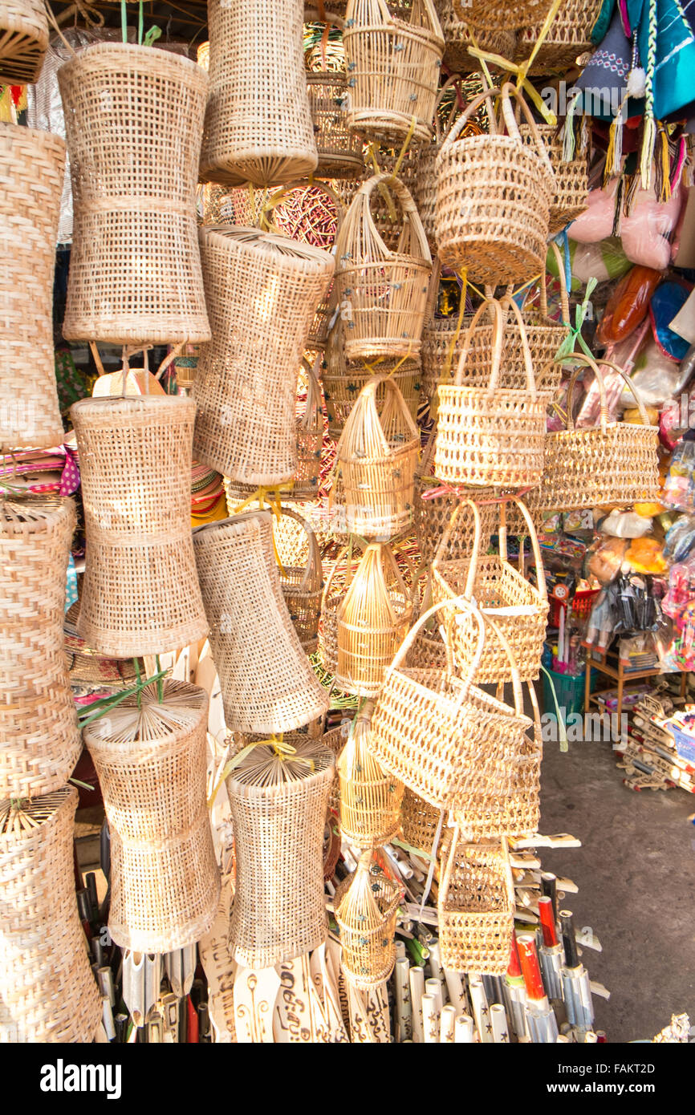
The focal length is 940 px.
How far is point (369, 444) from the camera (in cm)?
116.3
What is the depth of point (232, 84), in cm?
98.7
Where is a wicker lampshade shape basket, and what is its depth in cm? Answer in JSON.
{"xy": [134, 194], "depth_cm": 90.5}
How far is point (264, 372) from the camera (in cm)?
101.7
